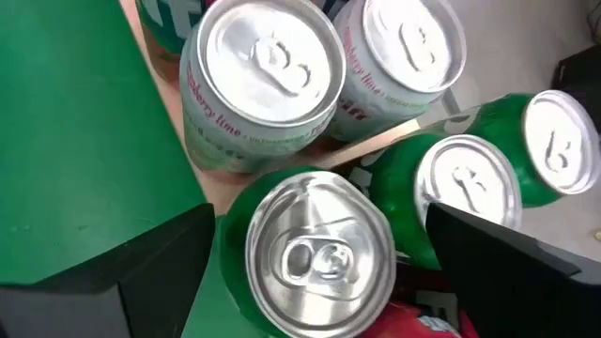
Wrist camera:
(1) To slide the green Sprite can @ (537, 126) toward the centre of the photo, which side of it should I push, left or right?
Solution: Right.
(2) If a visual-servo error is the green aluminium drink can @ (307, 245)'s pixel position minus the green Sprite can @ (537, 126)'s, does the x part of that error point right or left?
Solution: Left.
